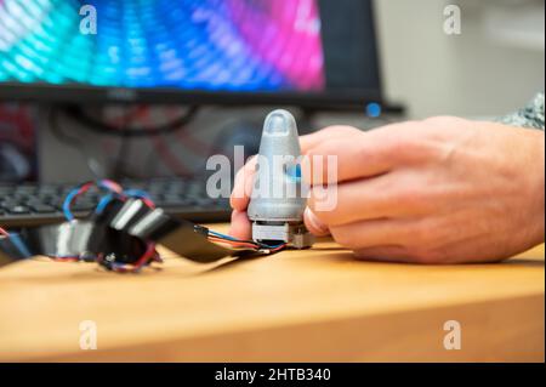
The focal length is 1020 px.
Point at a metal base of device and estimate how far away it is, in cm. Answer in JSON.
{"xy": [283, 233], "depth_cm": 63.2}
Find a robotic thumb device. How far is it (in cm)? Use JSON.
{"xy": [279, 186], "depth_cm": 62.9}
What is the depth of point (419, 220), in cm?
55.6
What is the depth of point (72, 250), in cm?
55.9
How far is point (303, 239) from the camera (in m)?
0.64
